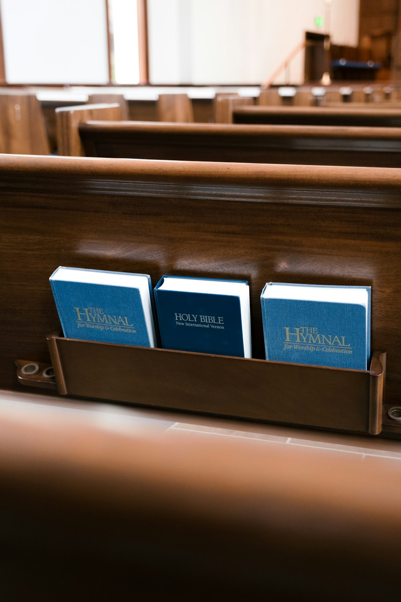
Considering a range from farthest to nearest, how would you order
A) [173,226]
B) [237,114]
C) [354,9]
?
[354,9]
[237,114]
[173,226]

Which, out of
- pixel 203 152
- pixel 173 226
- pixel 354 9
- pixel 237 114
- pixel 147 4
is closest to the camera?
pixel 173 226

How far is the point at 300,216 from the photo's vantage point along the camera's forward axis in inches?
25.1

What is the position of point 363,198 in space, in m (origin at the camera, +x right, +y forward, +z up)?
(0.18, 0.60, 0.11)

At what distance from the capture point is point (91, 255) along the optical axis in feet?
2.42

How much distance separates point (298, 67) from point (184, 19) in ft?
11.7

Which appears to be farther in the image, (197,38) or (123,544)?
(197,38)

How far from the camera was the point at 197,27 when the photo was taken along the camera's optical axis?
6.05m

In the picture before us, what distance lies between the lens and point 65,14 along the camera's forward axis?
5449mm

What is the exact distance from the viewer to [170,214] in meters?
0.68

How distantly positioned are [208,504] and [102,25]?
6121 mm

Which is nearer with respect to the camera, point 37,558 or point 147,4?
point 37,558

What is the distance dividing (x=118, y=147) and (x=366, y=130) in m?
0.55

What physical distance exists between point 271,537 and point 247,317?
10.1 inches

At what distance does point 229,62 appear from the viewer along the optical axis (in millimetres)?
6742

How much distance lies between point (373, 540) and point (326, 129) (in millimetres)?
842

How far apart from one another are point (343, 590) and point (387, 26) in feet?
43.1

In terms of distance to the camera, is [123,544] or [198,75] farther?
[198,75]

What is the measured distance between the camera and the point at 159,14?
5.91 metres

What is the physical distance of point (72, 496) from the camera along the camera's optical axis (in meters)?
0.55

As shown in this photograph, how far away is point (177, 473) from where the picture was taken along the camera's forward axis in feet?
1.80

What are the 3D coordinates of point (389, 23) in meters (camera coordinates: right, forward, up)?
(3.99, 11.42, 5.83)

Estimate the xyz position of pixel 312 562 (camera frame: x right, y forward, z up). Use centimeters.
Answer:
(10, 49, -24)
